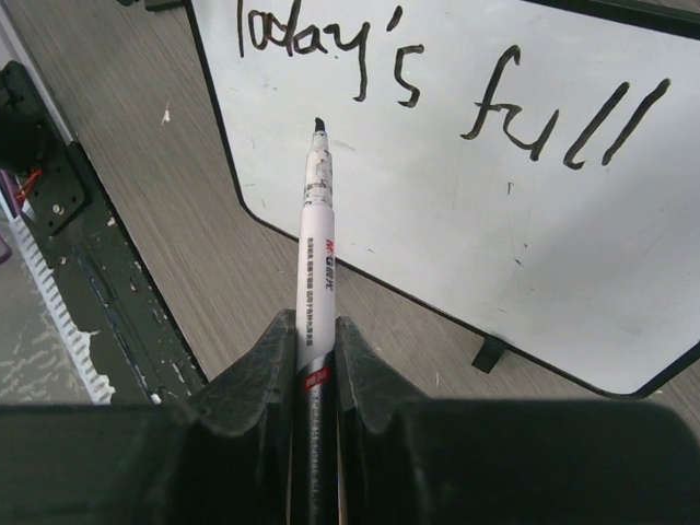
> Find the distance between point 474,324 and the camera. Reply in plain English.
31 centimetres or so.
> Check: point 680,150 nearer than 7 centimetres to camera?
no
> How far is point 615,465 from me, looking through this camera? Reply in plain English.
About 3 centimetres from the camera.
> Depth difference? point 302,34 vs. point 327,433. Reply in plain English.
Estimated 12 centimetres.
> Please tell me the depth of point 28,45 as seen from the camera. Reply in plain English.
About 51 centimetres.
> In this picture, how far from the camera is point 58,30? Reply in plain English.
Looks like 49 centimetres.
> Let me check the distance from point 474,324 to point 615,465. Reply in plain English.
Around 29 centimetres.
